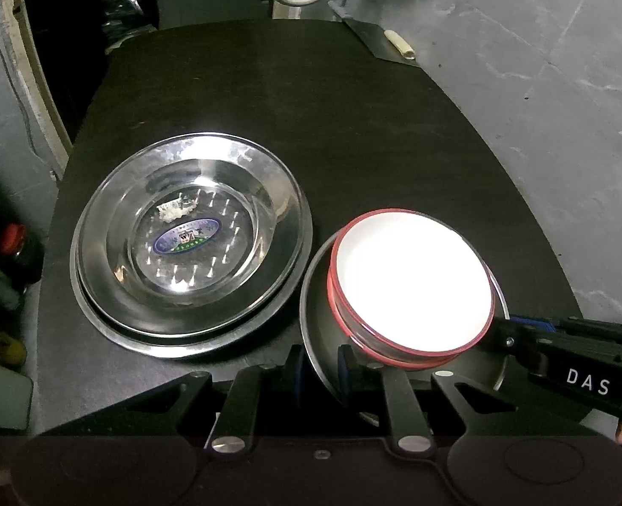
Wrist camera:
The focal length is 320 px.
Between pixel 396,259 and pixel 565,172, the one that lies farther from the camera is pixel 565,172.
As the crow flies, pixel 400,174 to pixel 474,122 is 17.9 cm.
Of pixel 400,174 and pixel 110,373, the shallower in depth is pixel 110,373.
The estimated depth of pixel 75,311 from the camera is 17.0 cm.
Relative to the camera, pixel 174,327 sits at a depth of 15.1 cm.
